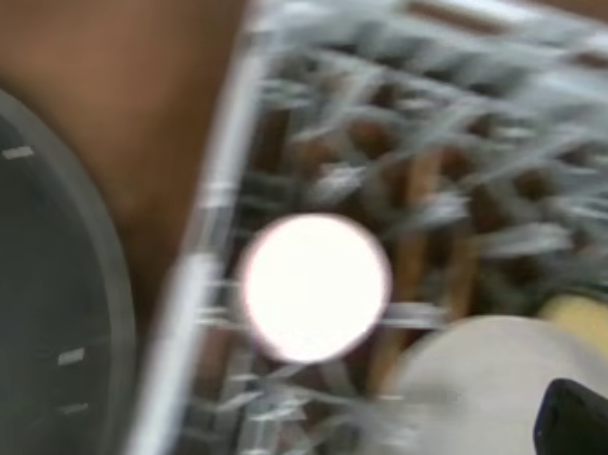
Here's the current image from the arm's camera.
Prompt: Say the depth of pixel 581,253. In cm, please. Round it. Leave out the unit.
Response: 38

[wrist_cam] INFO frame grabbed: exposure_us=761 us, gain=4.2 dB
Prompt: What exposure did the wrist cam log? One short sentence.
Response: The logged exposure was 761 us.

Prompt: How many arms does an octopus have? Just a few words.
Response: Eight arms

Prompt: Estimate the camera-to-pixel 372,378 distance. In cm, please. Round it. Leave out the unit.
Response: 35

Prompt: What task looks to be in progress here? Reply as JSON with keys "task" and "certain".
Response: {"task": "handling items in or over a dish rack", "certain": false}

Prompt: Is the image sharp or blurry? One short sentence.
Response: The image is quite blurry, with most edges smeared.

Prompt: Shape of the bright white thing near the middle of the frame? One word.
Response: Round

